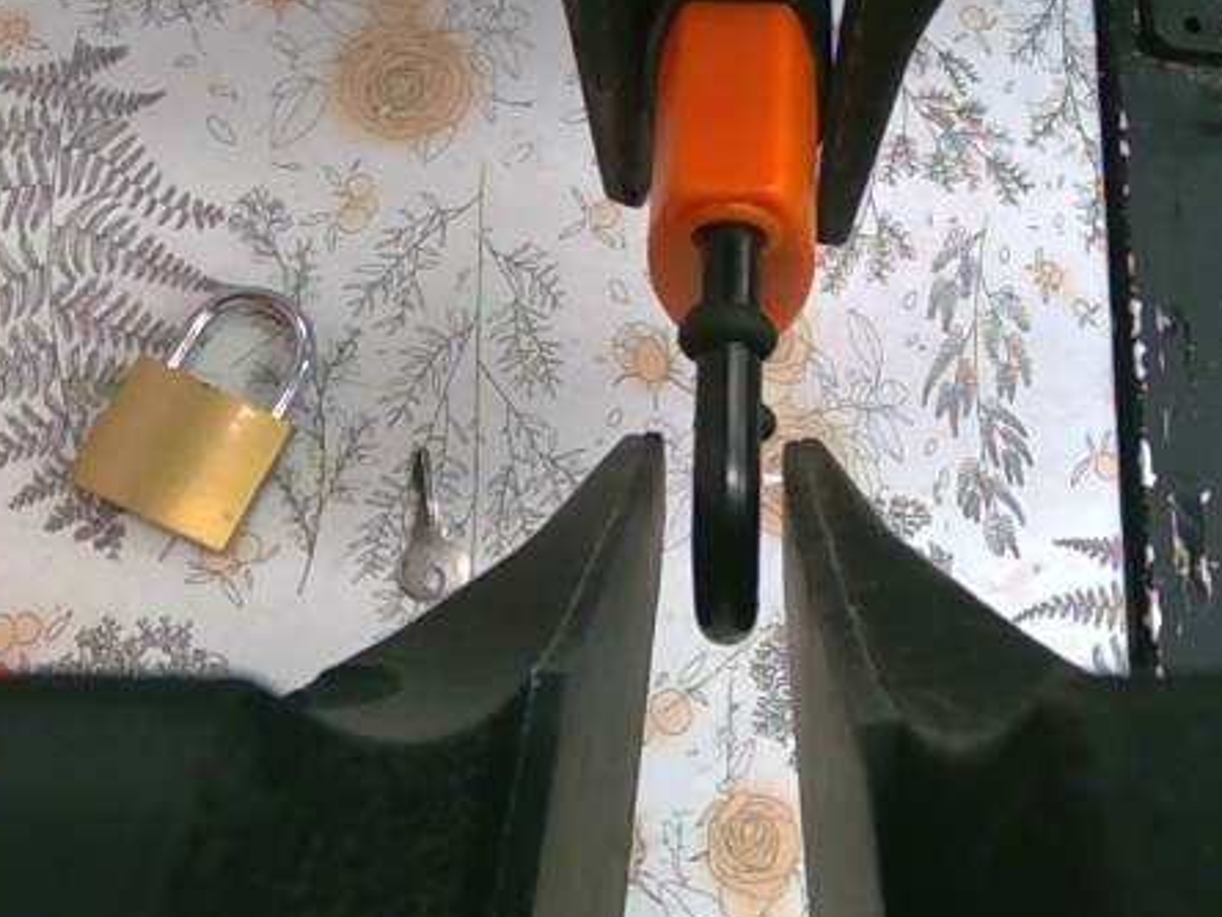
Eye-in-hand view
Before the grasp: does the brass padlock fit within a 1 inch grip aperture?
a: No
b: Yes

a: No

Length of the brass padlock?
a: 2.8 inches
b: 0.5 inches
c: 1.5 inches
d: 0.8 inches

a: 2.8 inches

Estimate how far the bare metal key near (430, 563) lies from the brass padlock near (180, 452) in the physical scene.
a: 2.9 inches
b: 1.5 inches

a: 2.9 inches

